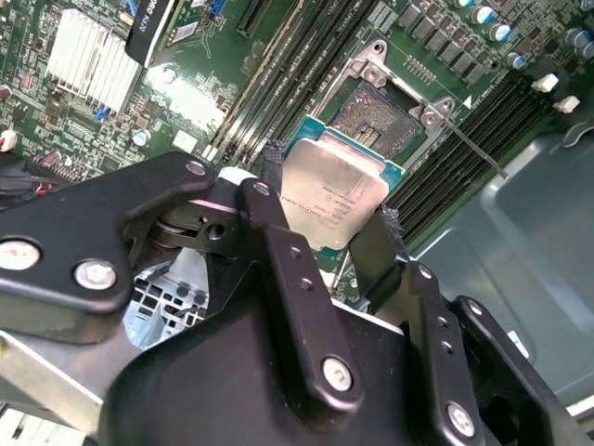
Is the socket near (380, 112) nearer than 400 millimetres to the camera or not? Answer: Yes
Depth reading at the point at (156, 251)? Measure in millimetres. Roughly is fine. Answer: 99 millimetres
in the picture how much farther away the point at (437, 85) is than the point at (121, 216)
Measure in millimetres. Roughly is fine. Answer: 145 millimetres
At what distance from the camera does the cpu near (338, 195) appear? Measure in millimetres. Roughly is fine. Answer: 145 millimetres
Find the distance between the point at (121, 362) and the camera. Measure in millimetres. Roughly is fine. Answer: 61 millimetres
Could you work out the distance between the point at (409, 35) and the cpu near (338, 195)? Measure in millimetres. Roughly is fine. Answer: 121 millimetres
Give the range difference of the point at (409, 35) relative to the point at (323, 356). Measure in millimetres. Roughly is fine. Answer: 142 millimetres
